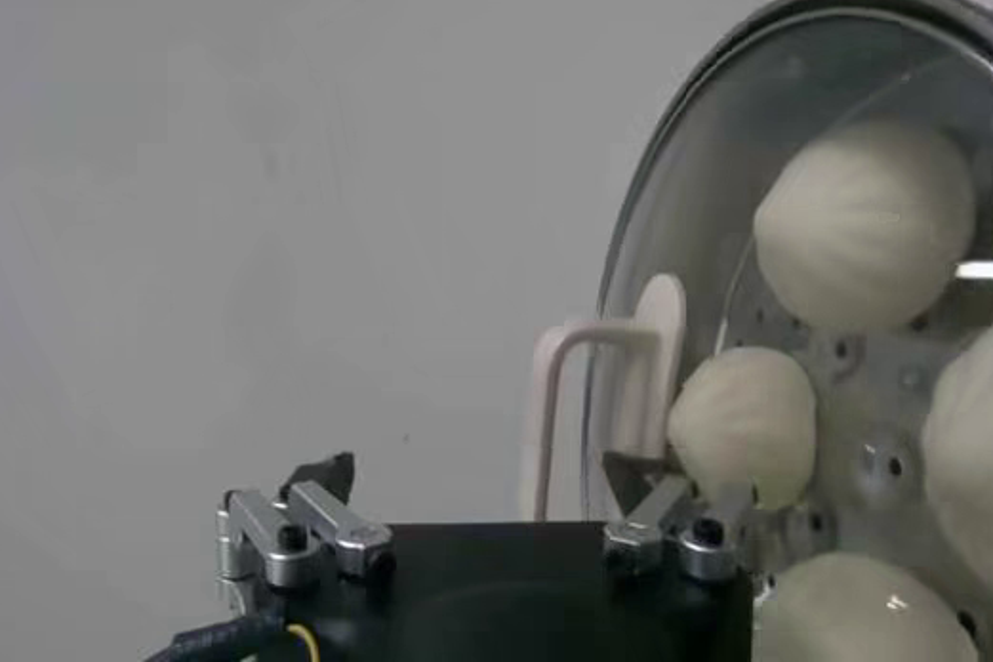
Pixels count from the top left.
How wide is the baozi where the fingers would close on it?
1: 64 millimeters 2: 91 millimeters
1: 64 millimeters

